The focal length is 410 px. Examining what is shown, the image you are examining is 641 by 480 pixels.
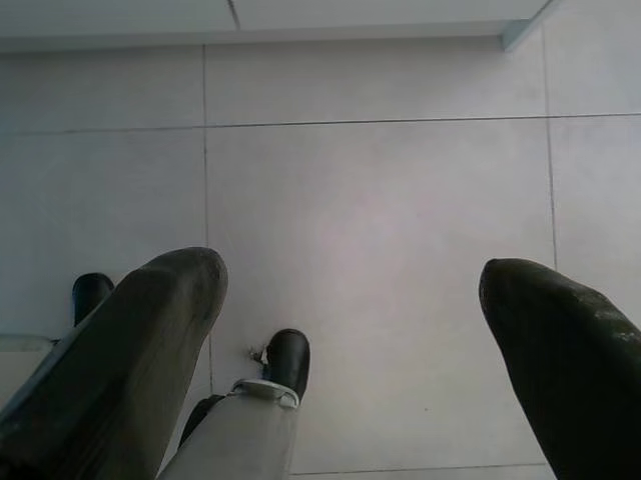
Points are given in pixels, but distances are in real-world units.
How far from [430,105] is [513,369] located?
0.621 meters

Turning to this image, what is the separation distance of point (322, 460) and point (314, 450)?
0.019 m

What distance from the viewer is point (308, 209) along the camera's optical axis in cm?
62.9

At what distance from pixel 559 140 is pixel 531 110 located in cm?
6.5

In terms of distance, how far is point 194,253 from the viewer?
0.301ft

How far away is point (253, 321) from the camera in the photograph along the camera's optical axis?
0.625m

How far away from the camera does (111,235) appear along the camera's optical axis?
0.629 meters

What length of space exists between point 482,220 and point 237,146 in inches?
15.72

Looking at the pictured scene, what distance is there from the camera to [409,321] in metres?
0.623

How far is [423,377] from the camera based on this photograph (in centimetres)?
62.2

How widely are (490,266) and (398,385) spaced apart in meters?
0.573

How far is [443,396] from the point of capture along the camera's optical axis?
0.622 m

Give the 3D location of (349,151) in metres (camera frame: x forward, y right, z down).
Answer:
(0.639, 0.044, -0.132)

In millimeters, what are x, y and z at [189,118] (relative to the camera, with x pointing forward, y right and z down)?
(637, -206, -184)

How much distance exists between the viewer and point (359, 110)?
645 mm

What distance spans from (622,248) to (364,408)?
0.477m

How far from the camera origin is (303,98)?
2.106 ft

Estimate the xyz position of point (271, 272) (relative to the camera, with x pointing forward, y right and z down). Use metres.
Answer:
(0.629, -0.076, 0.058)
